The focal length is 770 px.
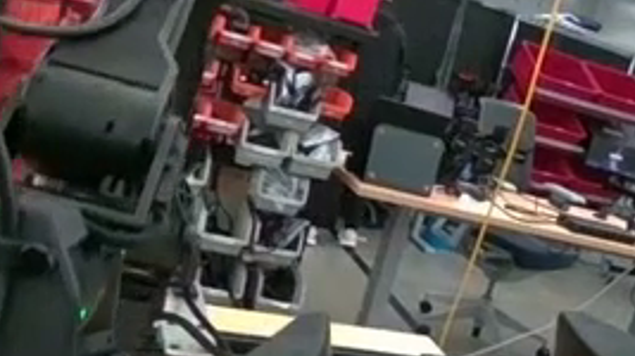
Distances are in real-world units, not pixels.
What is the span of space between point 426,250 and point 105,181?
3.741 metres

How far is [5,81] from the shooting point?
8.241ft

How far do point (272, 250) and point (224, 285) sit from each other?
0.204 meters

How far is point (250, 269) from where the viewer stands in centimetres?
240.7

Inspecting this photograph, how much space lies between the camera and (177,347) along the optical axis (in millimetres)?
711

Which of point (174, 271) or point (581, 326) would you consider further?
point (174, 271)

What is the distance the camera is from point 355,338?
2.822 ft

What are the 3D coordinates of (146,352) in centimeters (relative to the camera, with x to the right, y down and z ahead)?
(-15.3, 15.8, 69.6)

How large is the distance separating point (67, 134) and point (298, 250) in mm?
2093

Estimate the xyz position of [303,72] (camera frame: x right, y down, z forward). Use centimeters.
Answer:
(-3.8, -30.9, 228.3)

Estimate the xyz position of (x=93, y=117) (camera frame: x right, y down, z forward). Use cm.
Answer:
(-9.9, -2.7, 35.0)

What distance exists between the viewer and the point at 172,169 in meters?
0.371

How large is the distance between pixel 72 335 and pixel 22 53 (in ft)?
7.879

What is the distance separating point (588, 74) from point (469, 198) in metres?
2.914

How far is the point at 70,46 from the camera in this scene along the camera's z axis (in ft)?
1.235

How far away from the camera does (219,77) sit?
7.464 ft

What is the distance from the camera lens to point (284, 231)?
94.32 inches

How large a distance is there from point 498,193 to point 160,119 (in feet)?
7.504

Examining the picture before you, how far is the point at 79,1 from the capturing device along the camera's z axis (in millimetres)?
2312
